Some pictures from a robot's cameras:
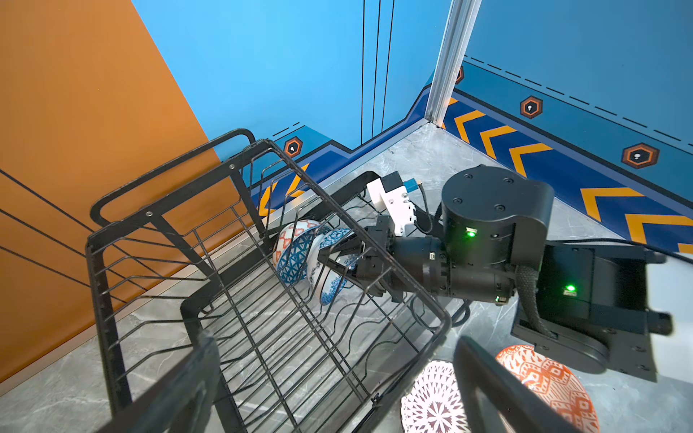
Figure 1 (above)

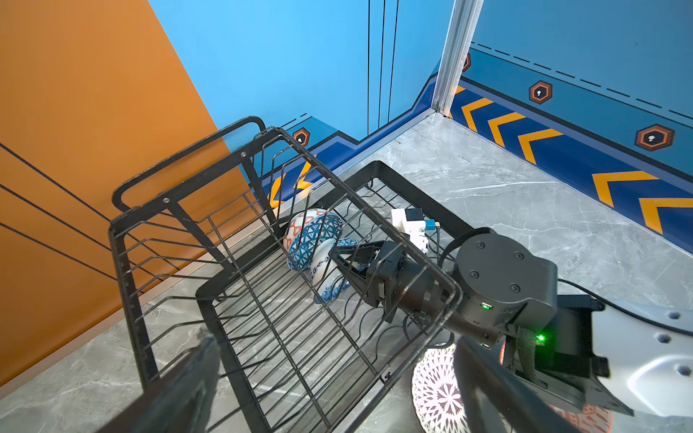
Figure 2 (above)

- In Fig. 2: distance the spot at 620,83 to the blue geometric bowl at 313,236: 599 millimeters
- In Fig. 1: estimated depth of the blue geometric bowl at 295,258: 375 millimeters
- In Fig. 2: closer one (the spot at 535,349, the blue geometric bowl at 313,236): The spot at 535,349
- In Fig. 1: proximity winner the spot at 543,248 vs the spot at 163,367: The spot at 543,248
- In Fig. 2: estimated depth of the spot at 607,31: 415 millimeters
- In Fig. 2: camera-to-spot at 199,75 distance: 335 millimeters
